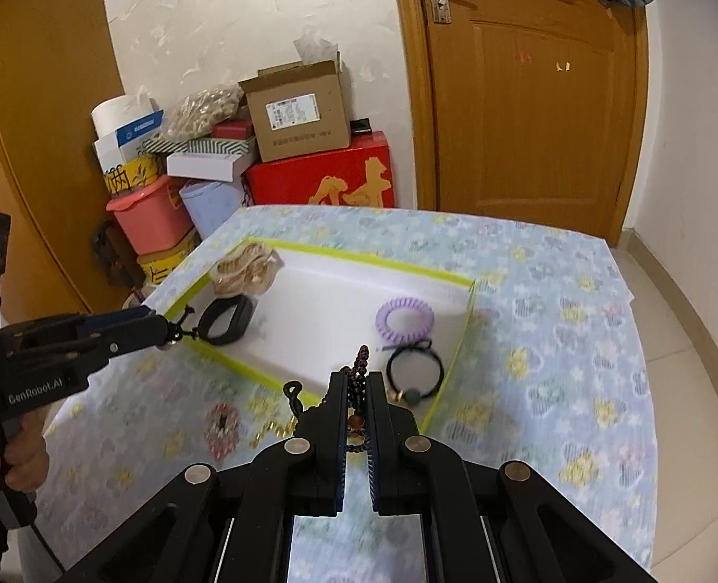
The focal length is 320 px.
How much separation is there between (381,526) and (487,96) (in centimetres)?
101.2

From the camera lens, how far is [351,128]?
871mm

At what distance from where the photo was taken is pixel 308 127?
74.9cm

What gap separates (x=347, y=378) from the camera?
11.3 cm

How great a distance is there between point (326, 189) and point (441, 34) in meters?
0.568

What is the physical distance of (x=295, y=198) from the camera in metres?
0.869

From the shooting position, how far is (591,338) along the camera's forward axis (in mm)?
237

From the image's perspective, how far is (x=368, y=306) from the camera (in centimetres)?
30.8

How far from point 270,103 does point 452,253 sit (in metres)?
0.647

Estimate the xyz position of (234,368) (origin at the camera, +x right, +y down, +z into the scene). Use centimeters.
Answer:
(-10.9, 6.7, 26.0)

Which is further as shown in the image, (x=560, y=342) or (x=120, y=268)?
(x=120, y=268)

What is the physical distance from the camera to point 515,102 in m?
0.764

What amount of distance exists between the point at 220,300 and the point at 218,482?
285 mm

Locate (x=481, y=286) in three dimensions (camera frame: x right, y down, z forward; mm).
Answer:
(124, -6, 310)

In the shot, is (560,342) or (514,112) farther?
(514,112)

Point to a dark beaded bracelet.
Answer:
(359, 369)

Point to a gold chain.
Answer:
(271, 426)

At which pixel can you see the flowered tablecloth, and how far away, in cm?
(537, 328), 25.8 cm

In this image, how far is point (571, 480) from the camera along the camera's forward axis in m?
0.155

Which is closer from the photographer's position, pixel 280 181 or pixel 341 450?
pixel 341 450
